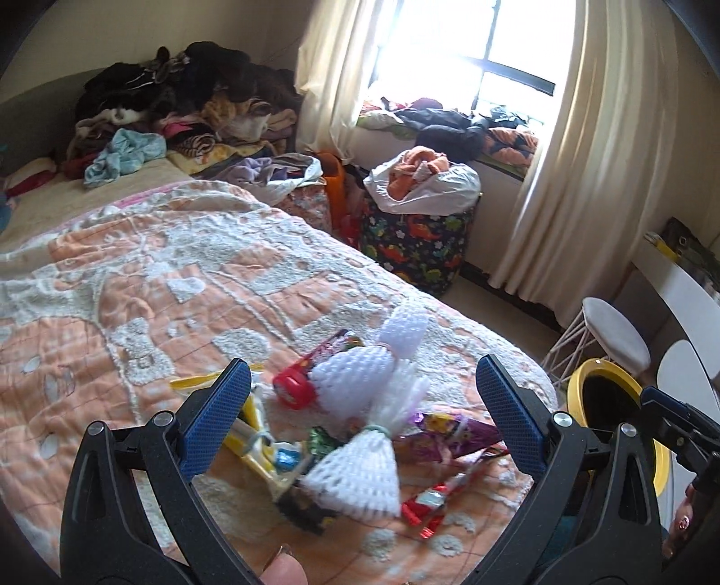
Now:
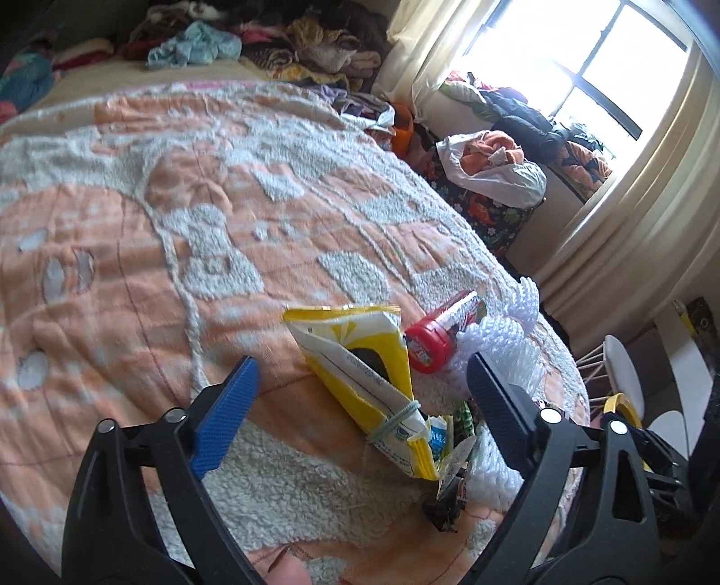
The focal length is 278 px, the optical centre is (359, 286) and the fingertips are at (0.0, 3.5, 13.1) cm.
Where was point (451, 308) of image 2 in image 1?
[318, 352]
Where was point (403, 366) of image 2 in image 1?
[252, 408]
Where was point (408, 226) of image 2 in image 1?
[293, 287]
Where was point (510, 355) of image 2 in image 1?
[365, 381]
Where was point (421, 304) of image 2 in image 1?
[301, 353]
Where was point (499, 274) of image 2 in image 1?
[401, 298]
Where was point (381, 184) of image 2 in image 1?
[272, 255]
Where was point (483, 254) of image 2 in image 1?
[378, 286]
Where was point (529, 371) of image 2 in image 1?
[406, 388]
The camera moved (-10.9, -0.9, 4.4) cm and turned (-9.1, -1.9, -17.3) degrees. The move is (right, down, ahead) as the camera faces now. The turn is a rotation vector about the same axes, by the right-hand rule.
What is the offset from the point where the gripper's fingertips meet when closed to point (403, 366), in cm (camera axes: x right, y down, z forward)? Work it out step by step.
Match in image 1: (252, 408)
Lens distortion: too large to triangulate
Depth by eye ≈ 13.6 cm
Right of the camera = (x - centre x) * depth / focal length = (403 - 359) * 13.6 / 278 = 2.2 cm
Down from the camera = (y - centre y) * depth / focal length = (366 - 286) * 13.6 / 278 = 3.9 cm
Offset = (right, down, depth) - fingertips = (2.2, 3.9, 13.6) - (0.0, 3.5, 13.1) = (2.2, 0.4, 0.5) cm
Would the fingertips close on that exact spot? maybe
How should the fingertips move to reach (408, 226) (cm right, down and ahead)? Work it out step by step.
Match in image 1: (293, 287)
Lens distortion: small
Corrected for the turn = (293, 287) rotated by (9.1, 1.9, 17.3) degrees = (311, 225)
Parallax in x = 311 - 408 = -97 px
Pixels from centre = 311 - 359 = -48 px
Depth = (focal length * move right - pixels from centre * move ahead) / parallax = (278 * (-10.9) - (-48) * 4.4) / (-97) = (-3030.2 - (-211.2)) / (-97) = -2819 / (-97) = 29.1 cm
Right of the camera ≈ 5.2 cm
Down from the camera ≈ -6.5 cm
Offset = (right, down, depth) - fingertips = (5.2, -6.5, 29.1) - (0.0, 3.5, 13.1) = (5.2, -10.0, 16.0) cm
Would the fingertips close on that exact spot? no
